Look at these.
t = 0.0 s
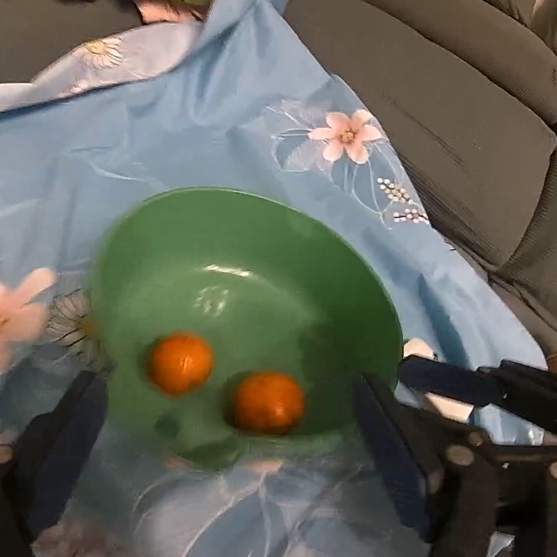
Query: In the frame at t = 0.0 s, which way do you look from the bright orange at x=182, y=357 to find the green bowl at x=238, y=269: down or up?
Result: up
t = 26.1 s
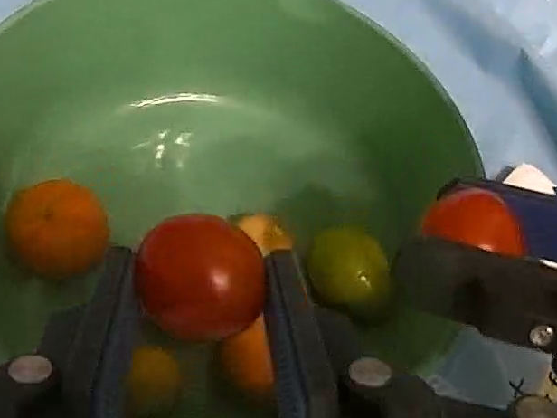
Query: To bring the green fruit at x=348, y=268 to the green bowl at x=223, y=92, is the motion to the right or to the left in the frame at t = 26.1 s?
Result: left
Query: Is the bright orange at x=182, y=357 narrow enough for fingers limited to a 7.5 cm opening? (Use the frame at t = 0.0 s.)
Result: yes
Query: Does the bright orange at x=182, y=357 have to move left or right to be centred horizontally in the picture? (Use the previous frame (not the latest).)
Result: right
